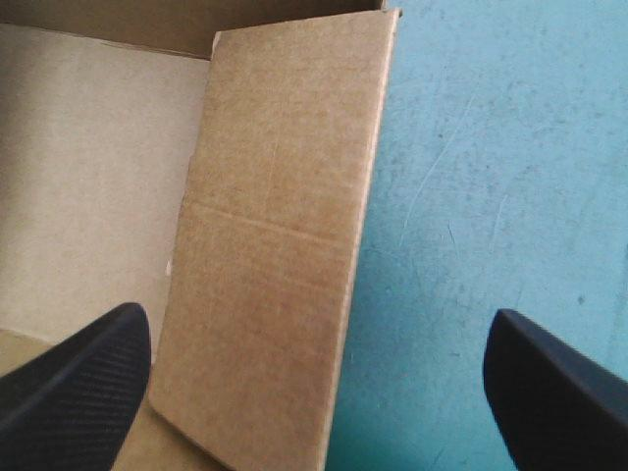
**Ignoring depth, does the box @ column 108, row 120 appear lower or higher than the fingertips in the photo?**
higher

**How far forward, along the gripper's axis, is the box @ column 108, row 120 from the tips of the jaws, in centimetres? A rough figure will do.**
19 centimetres

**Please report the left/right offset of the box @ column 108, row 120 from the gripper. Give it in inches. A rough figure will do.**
5 inches left

